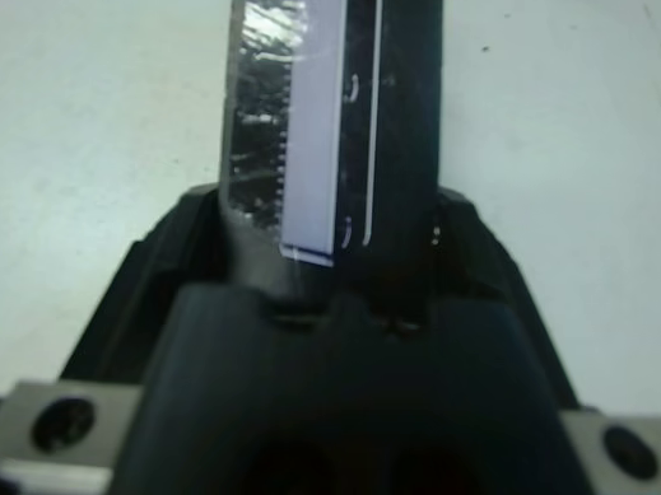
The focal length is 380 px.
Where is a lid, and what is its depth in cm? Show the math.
Location: (327, 94)
Endpoints: (226, 107), (439, 113)
Apparent size = √((439 − 226)² + (113 − 107)²) = 213 px
Physical size ≈ 5.9 cm
Distance from the camera = focal length × physical size / apparent size = 380 × 5.9 / 213 = 10.5 cm
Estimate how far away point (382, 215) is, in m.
0.098
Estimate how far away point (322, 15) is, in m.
0.107
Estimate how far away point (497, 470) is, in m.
0.038
